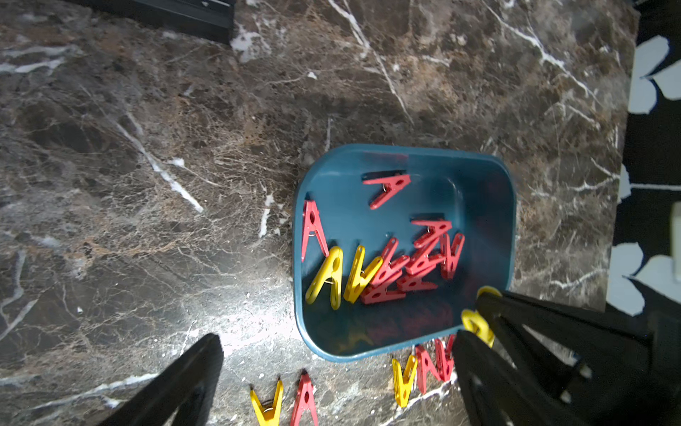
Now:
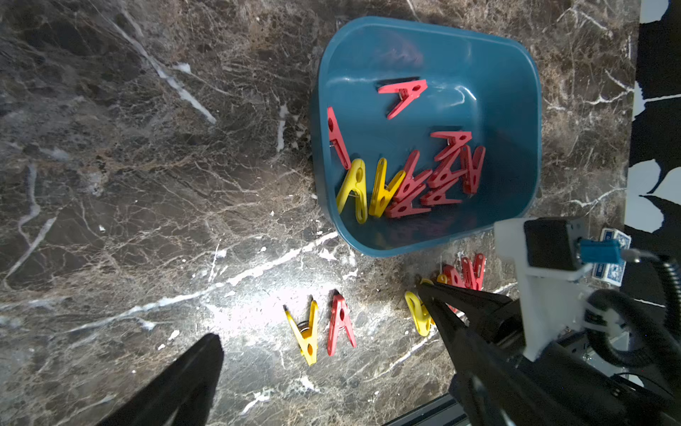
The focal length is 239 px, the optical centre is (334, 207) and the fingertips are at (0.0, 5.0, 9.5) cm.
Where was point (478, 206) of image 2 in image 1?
[453, 297]
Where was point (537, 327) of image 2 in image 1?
out of view
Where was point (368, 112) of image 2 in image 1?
[352, 201]
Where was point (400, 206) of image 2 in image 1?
[375, 293]
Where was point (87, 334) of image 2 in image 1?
[51, 411]
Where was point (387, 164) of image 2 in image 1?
[365, 251]
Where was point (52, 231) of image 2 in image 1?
[32, 312]
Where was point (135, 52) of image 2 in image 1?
[134, 149]
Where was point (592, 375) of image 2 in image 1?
out of view
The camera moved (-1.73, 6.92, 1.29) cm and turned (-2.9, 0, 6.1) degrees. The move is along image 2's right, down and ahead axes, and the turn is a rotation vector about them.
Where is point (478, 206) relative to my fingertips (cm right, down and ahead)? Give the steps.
Same point in image 1: (453, 297)
Lens distortion: small, but non-square pixels can throw off triangulation
Depth by eye ~ 28.1 cm
Right of the camera = (x - centre x) * depth / focal length = (478 - 334) * 28.1 / 239 = 16.9 cm
Down from the camera = (y - centre y) * depth / focal length = (206 - 207) * 28.1 / 239 = -0.1 cm
From the fingertips = (right, down, depth) - fingertips = (16.9, -0.1, 28.1) - (0.0, 5.0, 9.5) = (16.9, -5.1, 18.6) cm
Would the fingertips close on that exact spot? no
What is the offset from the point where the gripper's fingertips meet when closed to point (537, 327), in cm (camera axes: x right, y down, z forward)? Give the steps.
Same point in image 1: out of view, so can't triangulate
Depth by eye ~ 16.5 cm
Right of the camera ~ 14.1 cm
Down from the camera ~ 7.8 cm
From the fingertips = (right, down, depth) - fingertips = (14.1, 7.8, 16.5) - (0.0, 5.0, 9.5) = (14.1, 2.8, 7.0) cm
Would the fingertips close on that exact spot? no
